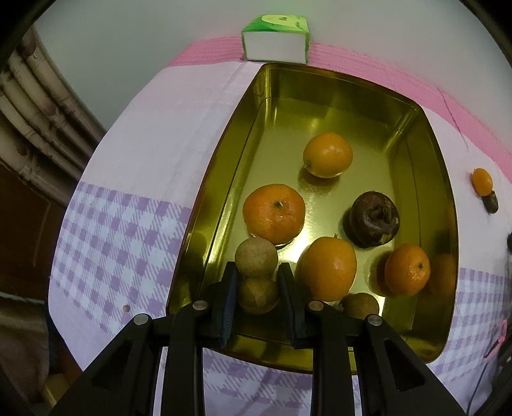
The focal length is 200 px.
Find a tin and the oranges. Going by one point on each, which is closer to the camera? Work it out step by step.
Tin: pixel (413, 134), depth ≈ 15.0 cm
Oranges: pixel (274, 213), depth ≈ 11.4 cm
Depths: 11.4 < 15.0
Closer to the camera: oranges
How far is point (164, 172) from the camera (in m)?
0.168
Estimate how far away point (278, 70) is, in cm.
15.8
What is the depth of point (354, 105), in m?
0.172
